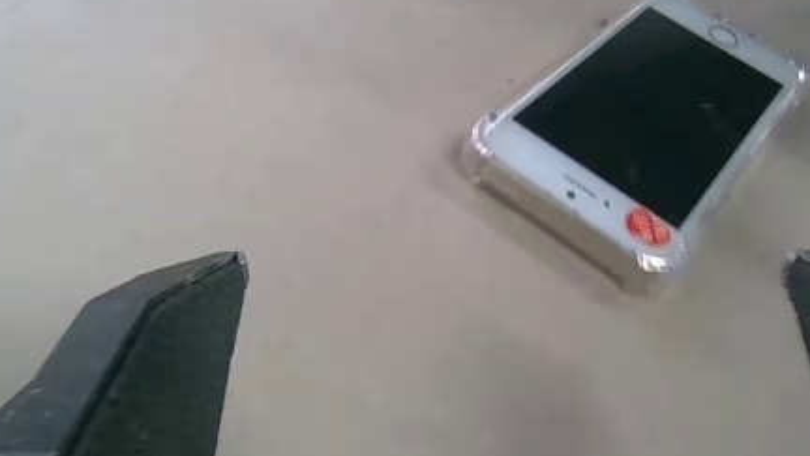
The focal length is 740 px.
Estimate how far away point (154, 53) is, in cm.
17.2
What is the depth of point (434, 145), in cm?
18.2
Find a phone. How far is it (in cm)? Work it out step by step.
Position in the image: (623, 149)
Endpoints: (560, 70), (729, 188)
Apparent size = √((729 - 560)² + (188 - 70)²) = 206 px
Real size ≈ 5.6 cm
Depth = focal length · real size / apparent size = 740 · 5.6 / 206 = 20.1 cm
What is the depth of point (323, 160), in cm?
16.6
